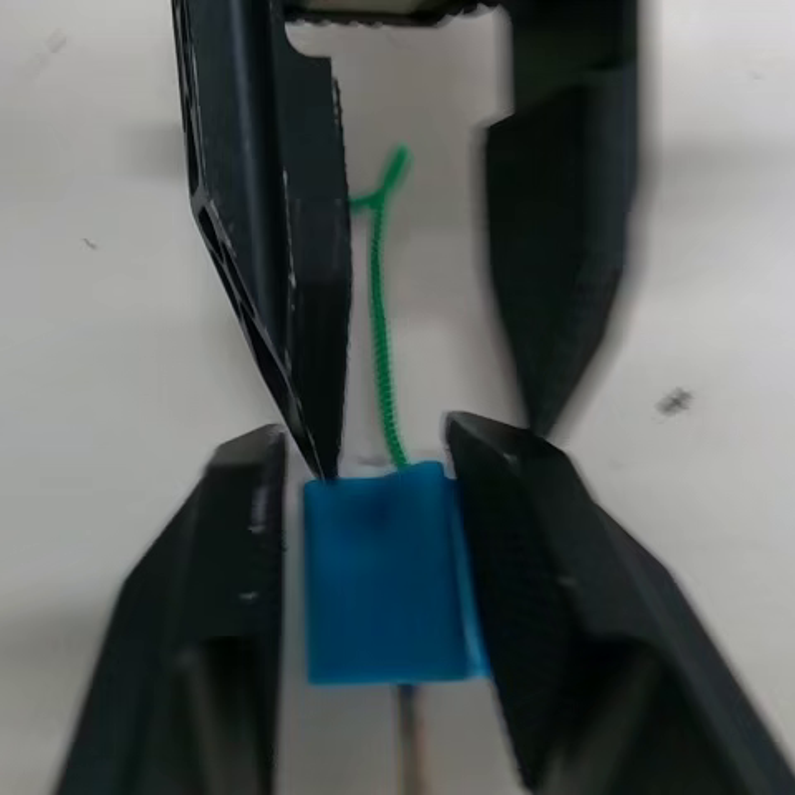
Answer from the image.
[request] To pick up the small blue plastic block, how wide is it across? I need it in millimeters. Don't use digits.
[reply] twenty-three millimetres
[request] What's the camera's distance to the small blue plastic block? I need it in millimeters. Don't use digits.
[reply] ninety millimetres
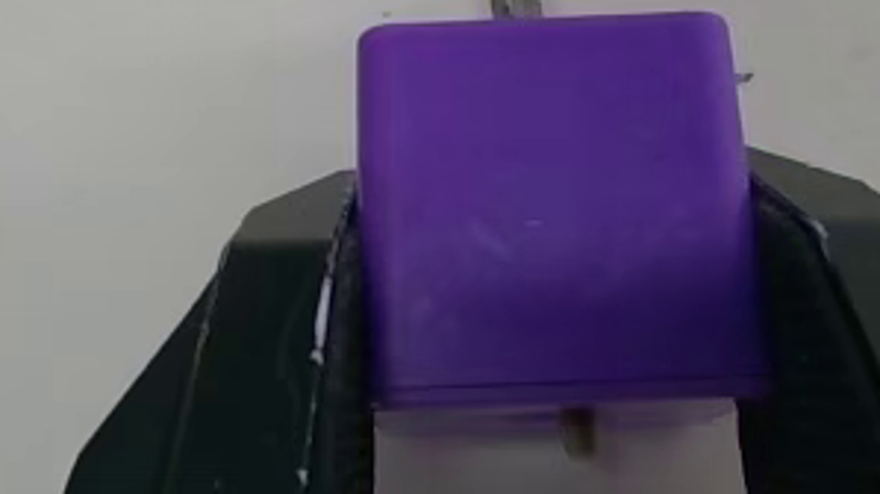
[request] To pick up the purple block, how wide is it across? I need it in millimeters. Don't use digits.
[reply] twenty-eight millimetres
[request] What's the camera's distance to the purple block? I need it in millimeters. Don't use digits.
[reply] eighty-four millimetres
